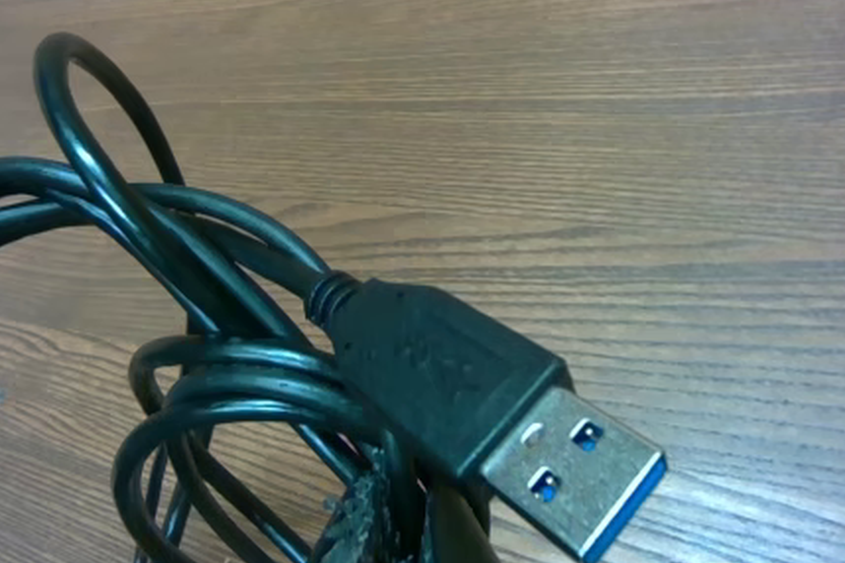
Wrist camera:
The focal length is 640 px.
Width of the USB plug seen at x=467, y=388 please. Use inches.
Probably around 0.9 in.
